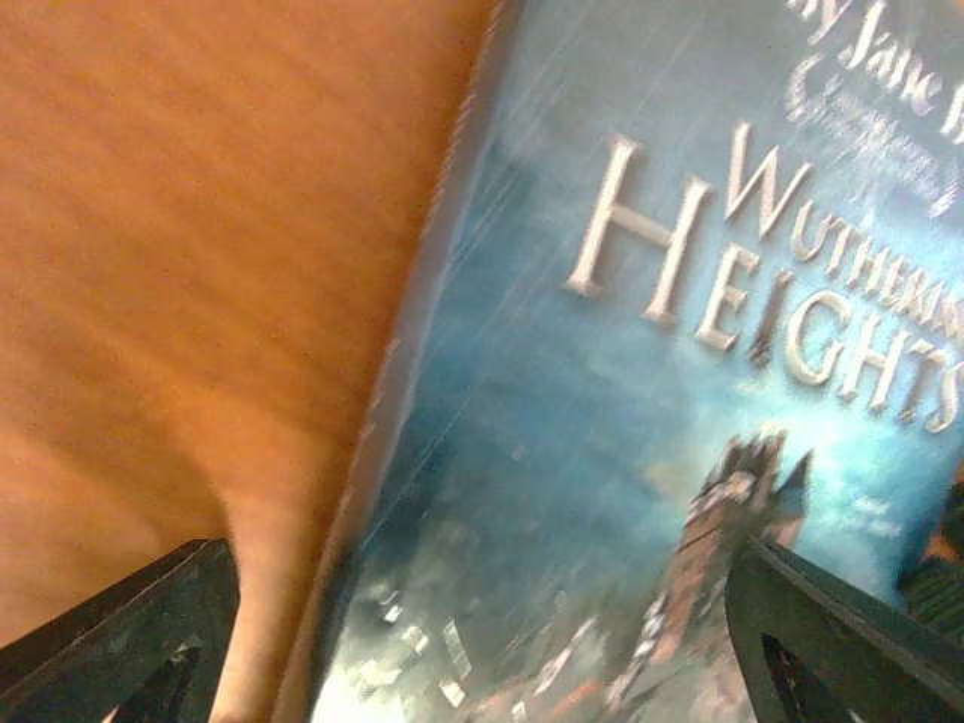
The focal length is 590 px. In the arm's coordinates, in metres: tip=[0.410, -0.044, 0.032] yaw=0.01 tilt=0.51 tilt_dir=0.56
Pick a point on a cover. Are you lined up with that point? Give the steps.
Cover: at (695, 342)
Where the gripper would land: (480, 577)
Error right in the picture: about 0.037 m
Error up in the picture: about 0.037 m
Picture right, in the arm's axes = (cos(yaw), sin(yaw)) = (cos(0.01), sin(0.01)) = (1.000, 0.010)
Picture up, in the arm's axes = (-sin(yaw), cos(yaw)) = (-0.010, 1.000)
Move = error right * picture right + error up * picture up = 0.037 * (1.000, 0.010) + 0.037 * (-0.010, 1.000) = (0.037, 0.037) m
New position = tip + move = (0.410, -0.044) + (0.037, 0.037) = (0.447, -0.007) m
Distance to move = sqrt(0.037^2 + 0.037^2) = 0.052 m
Lined up (within 0.02 m)? 0.052 >= 0.02, so no
